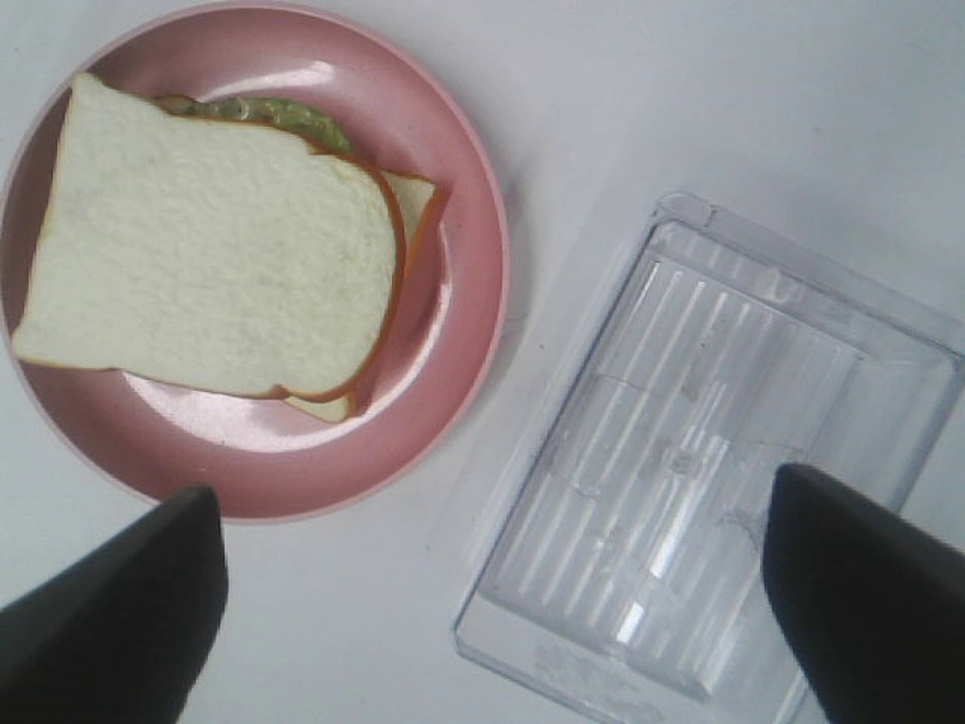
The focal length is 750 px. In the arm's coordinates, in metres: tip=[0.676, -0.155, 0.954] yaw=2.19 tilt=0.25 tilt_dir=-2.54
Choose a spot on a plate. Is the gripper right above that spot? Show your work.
Plate: at (454, 379)
Where the gripper would land: (470, 359)
Offset right in the picture: about -0.006 m
Offset up in the picture: about -0.009 m
Picture right, in the arm's axes = (cos(yaw), sin(yaw)) = (cos(2.19), sin(2.19)) = (-0.580, 0.814)
Picture up, in the arm's axes = (-sin(yaw), cos(yaw)) = (-0.814, -0.580)
Move = offset right * picture right + offset up * picture up = -0.006 * (-0.580, 0.814) + (-0.009) * (-0.814, -0.580) = (0.011, 0.000) m
Goal = tip + move = (0.676, -0.155) + (0.011, 0.000) = (0.687, -0.155) m
Distance to move = sqrt(0.011^2 + 0.000^2) = 0.011 m
Lined up (within 0.02 m)? 0.011 < 0.02, so yes
